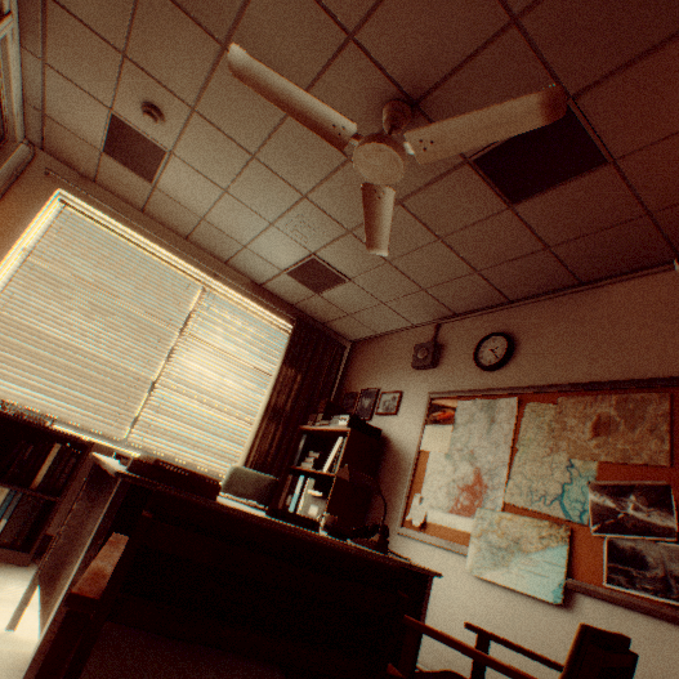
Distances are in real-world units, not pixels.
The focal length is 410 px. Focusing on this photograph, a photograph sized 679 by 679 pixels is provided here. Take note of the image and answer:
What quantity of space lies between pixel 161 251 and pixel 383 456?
11.6 ft

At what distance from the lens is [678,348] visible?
9.26 feet

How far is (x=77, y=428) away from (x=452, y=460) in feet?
12.5

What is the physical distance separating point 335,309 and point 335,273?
91cm

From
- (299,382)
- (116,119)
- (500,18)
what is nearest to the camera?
(500,18)

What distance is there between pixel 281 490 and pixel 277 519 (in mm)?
2881

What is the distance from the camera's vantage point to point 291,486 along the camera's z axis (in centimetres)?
490

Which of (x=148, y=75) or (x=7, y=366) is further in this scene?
(x=7, y=366)

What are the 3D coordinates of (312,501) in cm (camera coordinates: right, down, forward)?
(-28, 169, 429)

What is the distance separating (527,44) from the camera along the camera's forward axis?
84.3 inches

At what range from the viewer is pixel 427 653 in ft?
10.4

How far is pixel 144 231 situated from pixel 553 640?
5.28 meters

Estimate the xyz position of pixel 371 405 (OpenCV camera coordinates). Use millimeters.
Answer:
(402, 822, 5153)

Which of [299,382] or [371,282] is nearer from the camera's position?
[371,282]

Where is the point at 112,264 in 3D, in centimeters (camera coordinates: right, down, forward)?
(-258, -85, 468)

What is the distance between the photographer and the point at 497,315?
14.0ft

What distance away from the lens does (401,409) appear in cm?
472

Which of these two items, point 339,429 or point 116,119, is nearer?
point 116,119

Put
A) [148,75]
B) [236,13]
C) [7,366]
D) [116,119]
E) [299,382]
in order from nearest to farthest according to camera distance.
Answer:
[236,13]
[148,75]
[116,119]
[7,366]
[299,382]

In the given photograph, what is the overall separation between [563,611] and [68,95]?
5.37 meters

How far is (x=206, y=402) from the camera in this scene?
5069mm

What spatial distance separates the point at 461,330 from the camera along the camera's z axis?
4.56 metres

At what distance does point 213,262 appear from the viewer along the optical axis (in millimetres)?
5232
